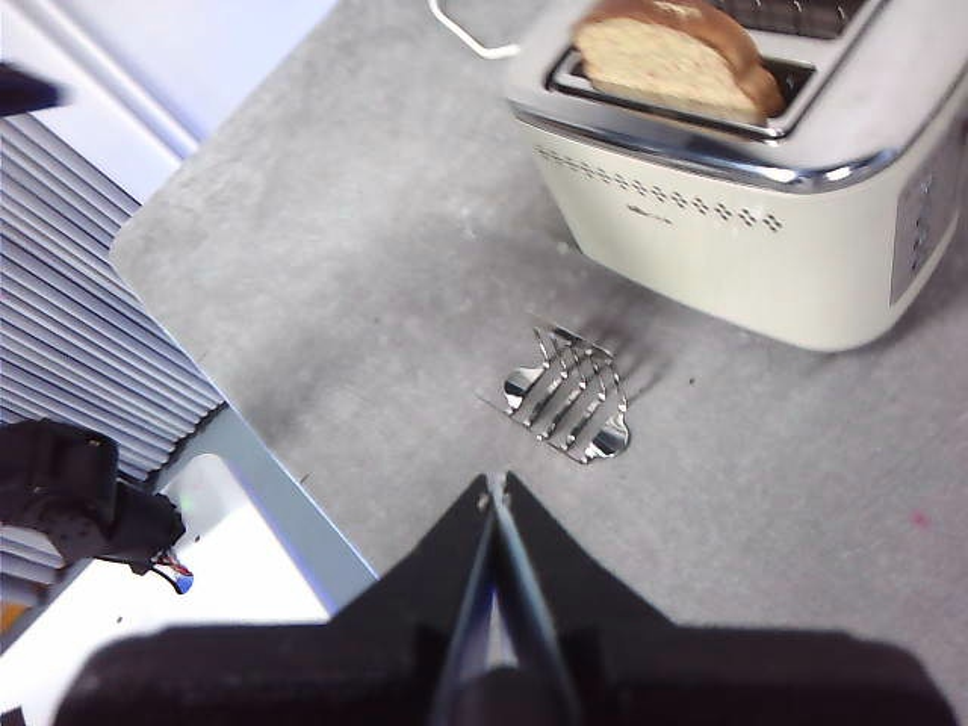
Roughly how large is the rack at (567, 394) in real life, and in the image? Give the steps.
True size ≈ 8.6 cm
Edge pixels: (547, 444), (605, 348)
Apparent size = √((605 − 547)² + (444 − 348)²) = 112 px
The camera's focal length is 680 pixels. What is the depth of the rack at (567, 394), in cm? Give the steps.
Depth = focal length × true size ÷ apparent size = 680 × 8.6 ÷ 112 = 52.2 cm
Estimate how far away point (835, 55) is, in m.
0.329
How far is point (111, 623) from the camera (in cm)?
59.2
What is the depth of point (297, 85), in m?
0.889
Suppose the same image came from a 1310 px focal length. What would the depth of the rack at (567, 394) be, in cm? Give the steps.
Depth = focal length × true size ÷ apparent size = 1310 × 8.6 ÷ 112 = 100.6 cm
